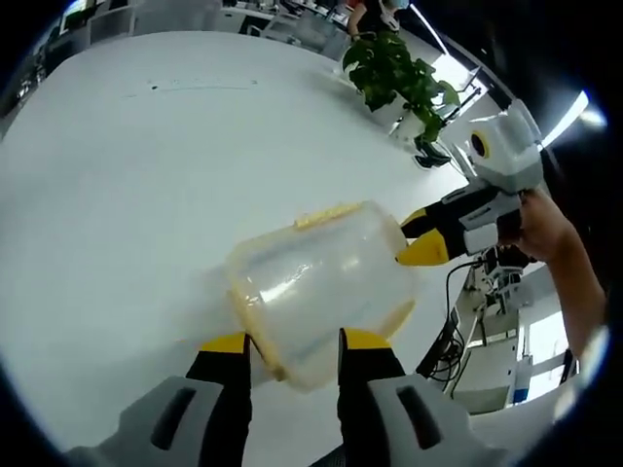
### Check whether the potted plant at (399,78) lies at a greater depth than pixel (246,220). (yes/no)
Yes

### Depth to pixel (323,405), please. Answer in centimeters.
Seen from the camera, pixel (323,405) lies at a depth of 15.4 cm.

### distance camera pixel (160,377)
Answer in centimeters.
From the lens, pixel (160,377) is about 10.5 cm away.

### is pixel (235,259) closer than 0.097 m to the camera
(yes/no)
No

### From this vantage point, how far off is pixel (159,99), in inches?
In this image, the depth of pixel (159,99) is roughly 8.2 in.

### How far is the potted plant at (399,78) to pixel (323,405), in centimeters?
Straight-line distance, the potted plant at (399,78) to pixel (323,405): 66.5 cm.

